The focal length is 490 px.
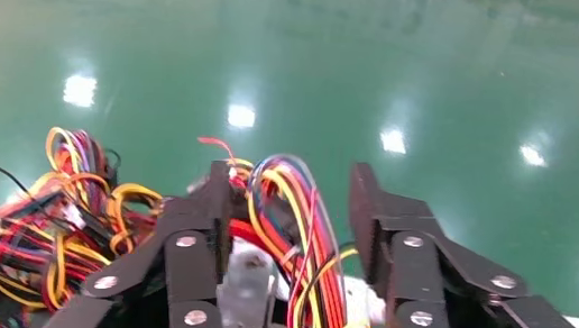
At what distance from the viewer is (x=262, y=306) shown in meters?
0.30

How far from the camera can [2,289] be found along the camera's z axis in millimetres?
235

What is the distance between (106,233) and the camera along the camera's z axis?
9.87 inches

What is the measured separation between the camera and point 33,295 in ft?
0.79
